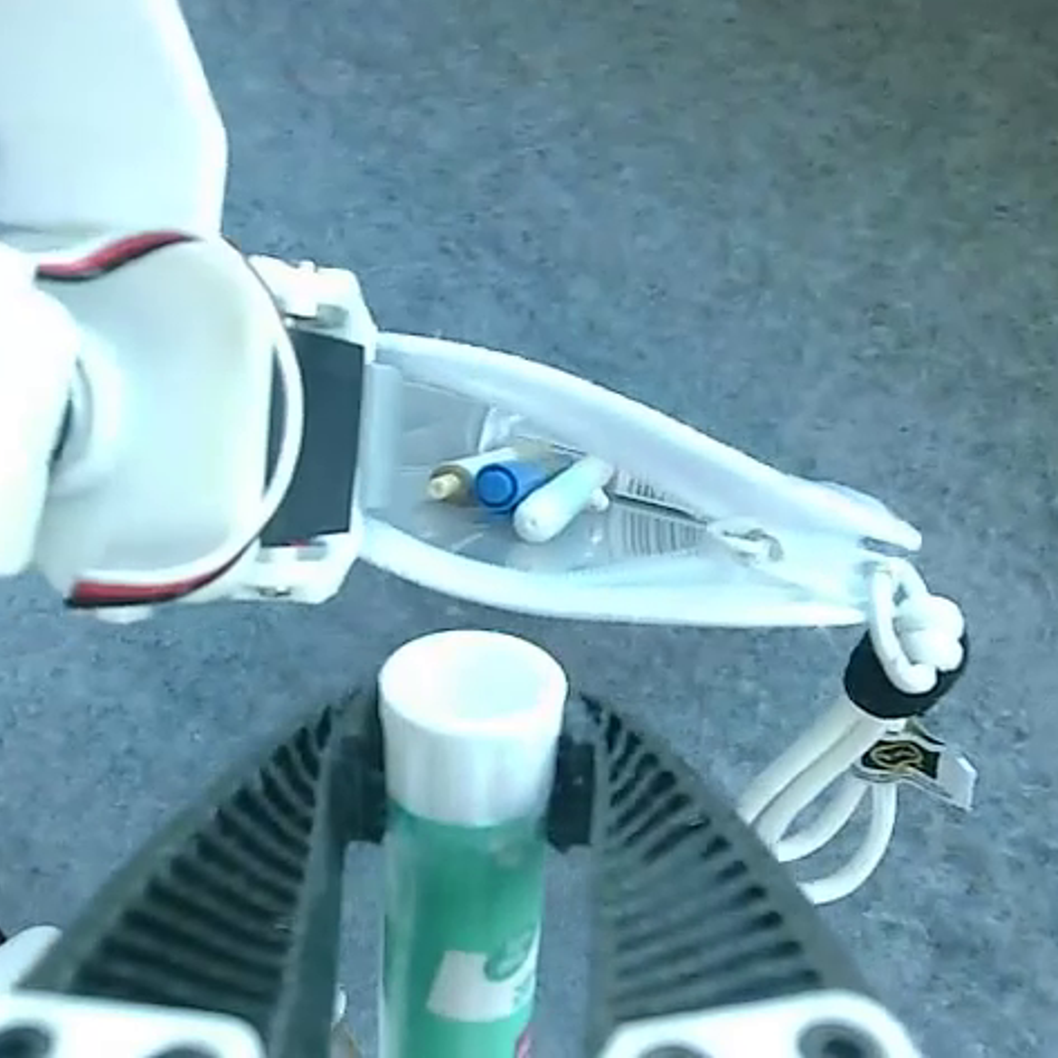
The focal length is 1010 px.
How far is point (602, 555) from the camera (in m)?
0.194
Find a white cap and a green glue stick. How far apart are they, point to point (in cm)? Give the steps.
White cap: pixel (495, 745), depth ≈ 11.2 cm
Green glue stick: pixel (479, 868), depth ≈ 11.8 cm
Gap in the image plane ≈ 1.6 cm
Depth gap = 11.8 − 11.2 = 0.6 cm
Distance = √(gap in the image plane² + depth gap²) = √(1.6² + 0.6²) = 1.7 cm
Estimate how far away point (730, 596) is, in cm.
18.4
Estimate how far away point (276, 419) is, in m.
0.133
